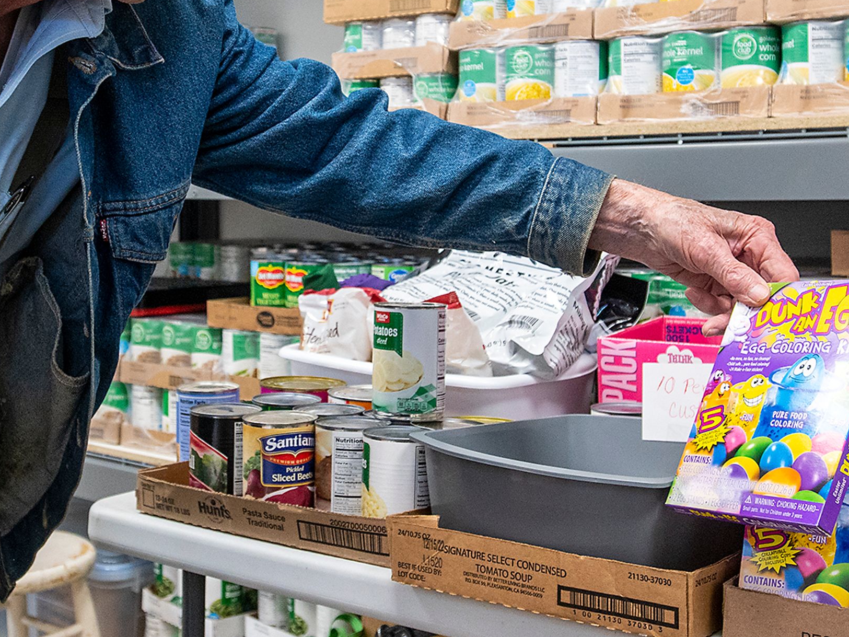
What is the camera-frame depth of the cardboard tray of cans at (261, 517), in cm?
120.3
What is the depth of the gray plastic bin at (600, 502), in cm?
98.8
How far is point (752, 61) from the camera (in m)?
1.628
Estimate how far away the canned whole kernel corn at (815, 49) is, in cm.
157.8
